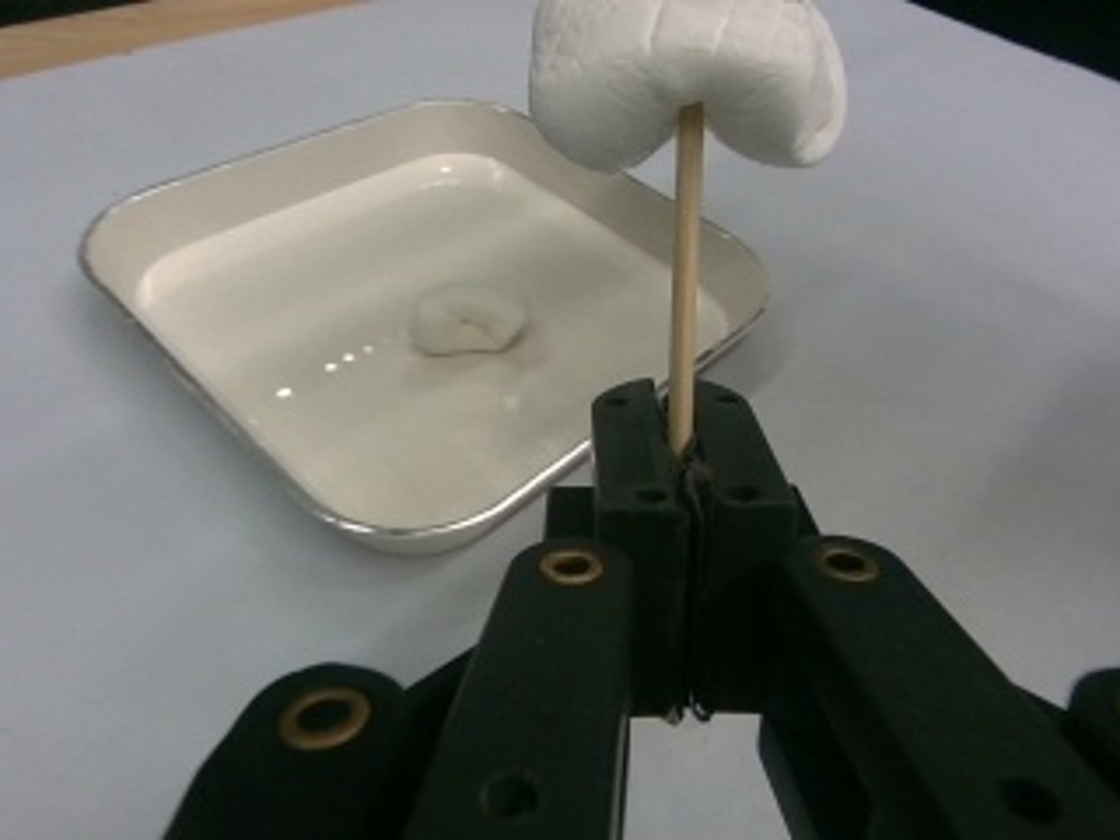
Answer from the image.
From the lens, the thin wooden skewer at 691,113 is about 3.9 inches away.
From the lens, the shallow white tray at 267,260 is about 9.0 inches away.
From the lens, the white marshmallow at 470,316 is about 8.6 inches away.
